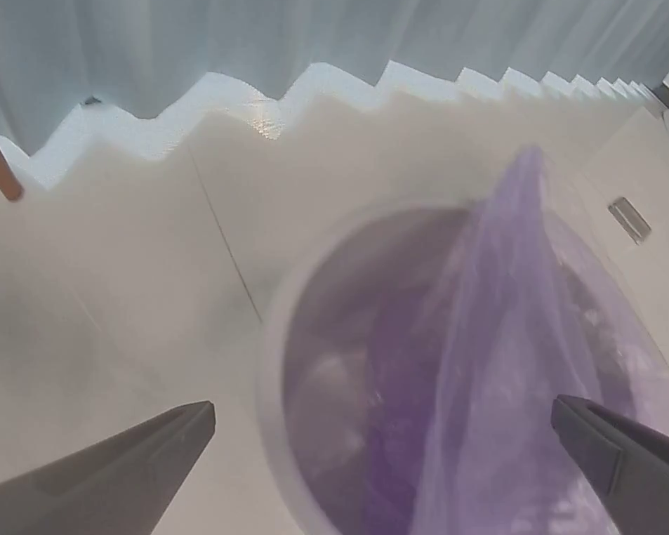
**Question:** I want to know how far the spot at pixel (637, 47) is from the camera. Measure in cm. Number only.
**Answer:** 92.4

**Question:** I want to know how far the spot at pixel (109, 78) is from the camera. Measure in cm. Number only.
**Answer:** 43.2

**Question:** I want to know how far the spot at pixel (455, 169) is from the camera. Measure in cm. Number only.
**Answer:** 64.0

**Question:** I want to know how far the spot at pixel (262, 501) is from the camera. Measure in cm. Number only.
**Answer:** 31.8

**Question:** I want to know how far the spot at pixel (282, 17) is from the camera. Measure in cm. Number only.
**Answer:** 45.0

